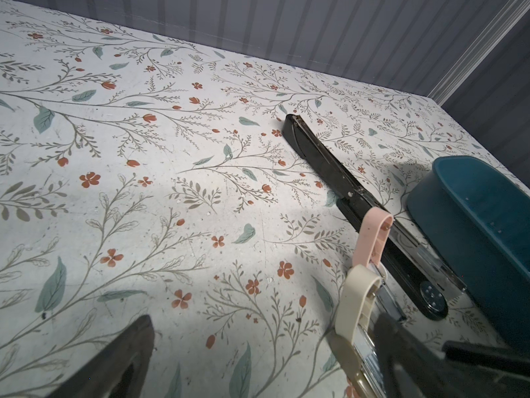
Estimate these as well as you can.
- How far off is the blue tray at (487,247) from whoever took this picture?
- About 0.236 m from the camera.
- Do we move right or left to line up with the blue tray?
- Hmm, right.
